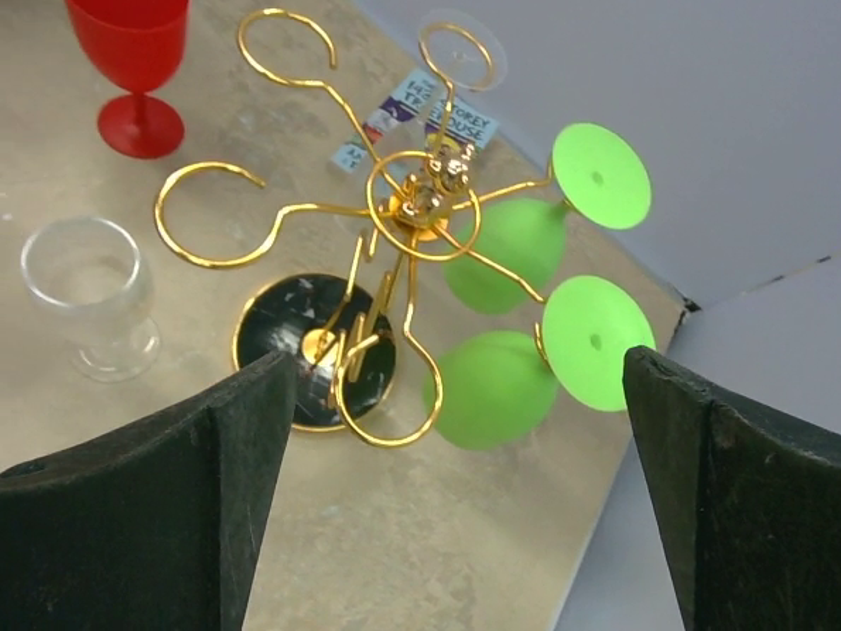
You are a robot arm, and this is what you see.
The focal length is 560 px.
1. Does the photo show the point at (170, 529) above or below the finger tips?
below
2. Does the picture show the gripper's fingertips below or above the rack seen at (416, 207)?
below
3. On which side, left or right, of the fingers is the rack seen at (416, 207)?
left
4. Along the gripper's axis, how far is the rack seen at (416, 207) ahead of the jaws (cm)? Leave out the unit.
13.4
